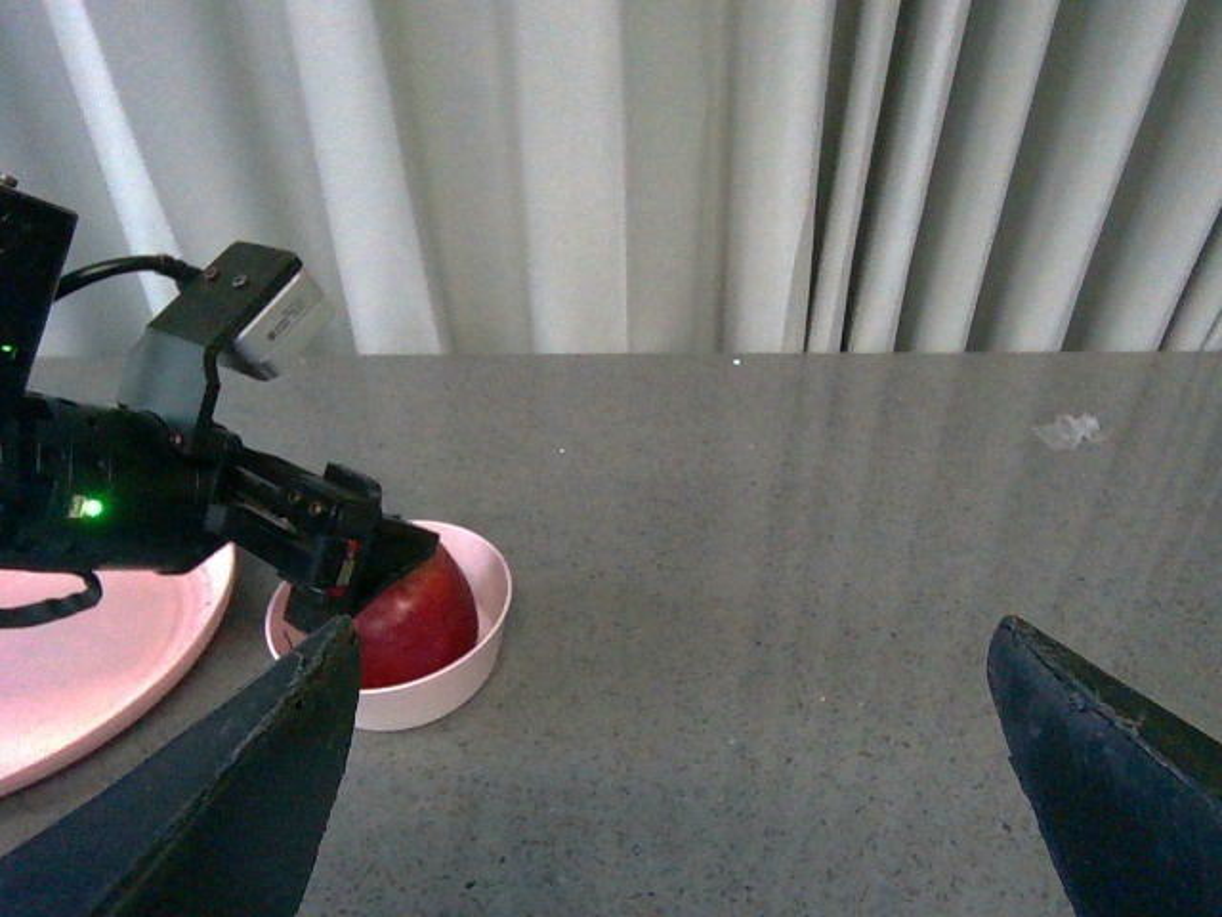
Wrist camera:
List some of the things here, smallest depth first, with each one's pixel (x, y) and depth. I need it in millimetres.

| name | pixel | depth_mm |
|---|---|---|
| pink bowl | [415, 703] | 356 |
| pink plate | [67, 686] | 384 |
| white curtain | [453, 174] | 655 |

